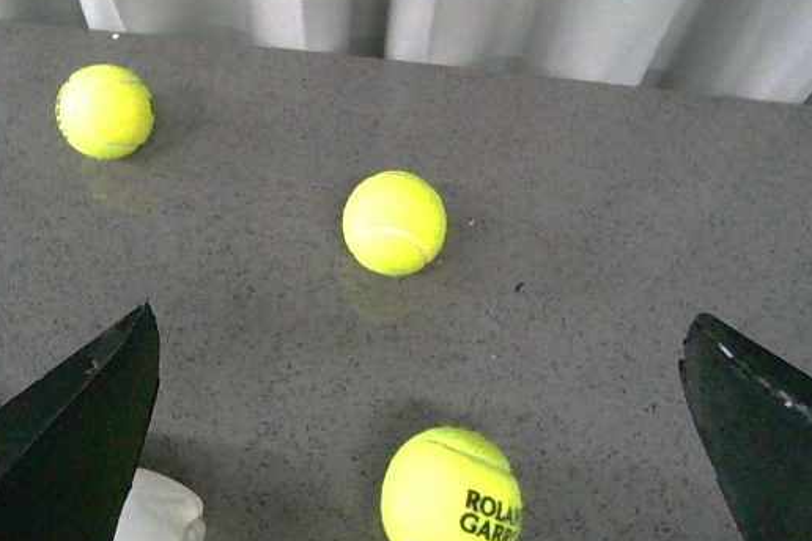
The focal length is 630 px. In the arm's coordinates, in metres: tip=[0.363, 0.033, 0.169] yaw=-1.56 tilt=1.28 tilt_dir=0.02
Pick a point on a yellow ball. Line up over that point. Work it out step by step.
Yellow ball: pixel (450, 502)
Where the gripper would land: below the image
Offset right in the image: about 0.035 m
Offset up in the image: about 0.037 m
Image right, in the arm's axes = (cos(yaw), sin(yaw)) = (cos(-1.56), sin(-1.56)) = (0.011, -1.000)
Image up, in the arm's axes = (-sin(yaw), cos(yaw)) = (1.000, 0.011)
Move = offset right * image right + offset up * image up = 0.035 * (0.011, -1.000) + 0.037 * (1.000, 0.011) = (0.037, -0.035) m
Target = tip + move = (0.363, 0.033) + (0.037, -0.035) = (0.400, -0.002) m
Length of the move = sqrt(0.037^2 + (-0.035)^2) = 0.051 m
Lined up before the move (within 0.02 m)? 0.051 >= 0.02, so no
